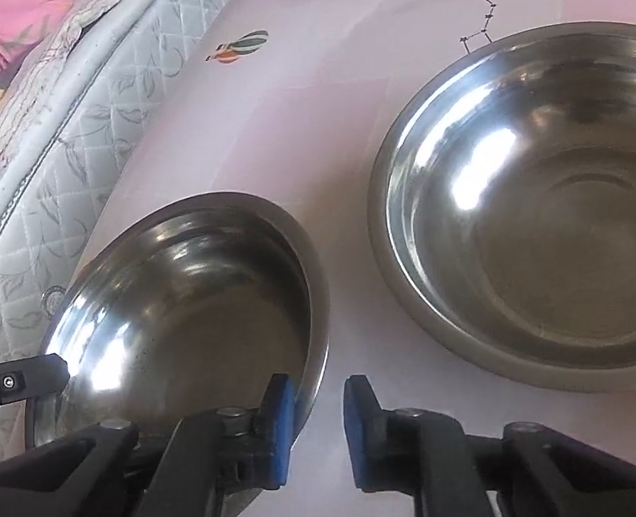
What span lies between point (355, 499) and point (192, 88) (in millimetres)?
343

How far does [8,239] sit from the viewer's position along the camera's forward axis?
1.778ft

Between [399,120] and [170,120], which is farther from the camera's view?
[170,120]

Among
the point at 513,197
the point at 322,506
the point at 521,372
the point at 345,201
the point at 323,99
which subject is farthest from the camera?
the point at 323,99

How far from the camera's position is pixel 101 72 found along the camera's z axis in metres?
0.642

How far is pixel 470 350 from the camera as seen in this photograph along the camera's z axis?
154mm

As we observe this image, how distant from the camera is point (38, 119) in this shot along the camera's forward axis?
563 millimetres

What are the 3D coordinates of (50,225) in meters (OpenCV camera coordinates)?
(-0.327, -0.041, 0.591)

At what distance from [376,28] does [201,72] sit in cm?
15.5

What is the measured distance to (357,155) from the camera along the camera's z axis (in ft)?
0.955

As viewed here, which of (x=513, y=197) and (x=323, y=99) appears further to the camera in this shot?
(x=323, y=99)

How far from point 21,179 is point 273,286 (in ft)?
1.591

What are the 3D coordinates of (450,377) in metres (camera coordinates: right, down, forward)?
(0.051, 0.046, 0.196)

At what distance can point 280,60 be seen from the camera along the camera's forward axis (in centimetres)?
37.9

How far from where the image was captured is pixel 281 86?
1.183ft

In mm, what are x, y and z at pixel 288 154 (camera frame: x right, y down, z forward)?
(-18, -62, 316)

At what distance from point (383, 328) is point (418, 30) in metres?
0.220

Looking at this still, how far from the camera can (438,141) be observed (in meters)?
0.212

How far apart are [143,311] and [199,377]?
0.043m

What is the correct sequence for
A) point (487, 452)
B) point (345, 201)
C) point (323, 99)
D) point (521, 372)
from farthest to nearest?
point (323, 99), point (345, 201), point (521, 372), point (487, 452)

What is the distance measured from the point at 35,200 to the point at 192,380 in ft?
1.565

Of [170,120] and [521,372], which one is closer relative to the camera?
[521,372]

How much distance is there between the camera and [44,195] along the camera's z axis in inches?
22.97
